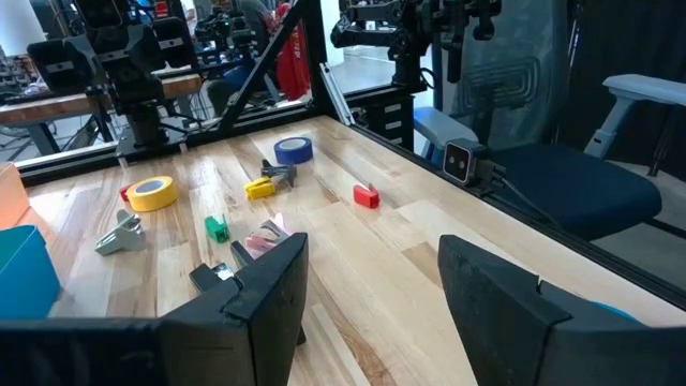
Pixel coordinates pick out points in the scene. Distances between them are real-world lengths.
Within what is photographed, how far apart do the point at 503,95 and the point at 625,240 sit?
0.659m

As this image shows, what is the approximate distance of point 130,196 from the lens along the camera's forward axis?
18.76 inches

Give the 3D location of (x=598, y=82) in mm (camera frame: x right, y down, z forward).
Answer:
(1109, -500, 1504)

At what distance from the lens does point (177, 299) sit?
32.3 cm

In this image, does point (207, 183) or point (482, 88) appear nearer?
point (207, 183)

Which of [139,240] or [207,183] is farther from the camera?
[207,183]

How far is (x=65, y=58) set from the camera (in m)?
0.453

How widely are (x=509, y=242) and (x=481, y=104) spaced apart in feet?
3.173

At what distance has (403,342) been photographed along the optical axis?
25.8cm

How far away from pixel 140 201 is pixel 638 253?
4.687ft

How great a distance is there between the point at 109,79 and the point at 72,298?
311mm

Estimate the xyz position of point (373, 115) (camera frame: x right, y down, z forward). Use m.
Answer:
(0.069, -0.199, 0.856)

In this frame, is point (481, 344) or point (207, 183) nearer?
point (481, 344)

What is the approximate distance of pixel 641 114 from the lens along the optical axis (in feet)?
4.630

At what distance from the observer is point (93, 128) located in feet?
7.582

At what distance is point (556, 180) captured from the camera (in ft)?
3.306

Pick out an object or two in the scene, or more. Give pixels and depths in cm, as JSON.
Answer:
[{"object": "yellow roll", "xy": [153, 193], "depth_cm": 47.4}]

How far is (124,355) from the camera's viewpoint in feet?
0.113
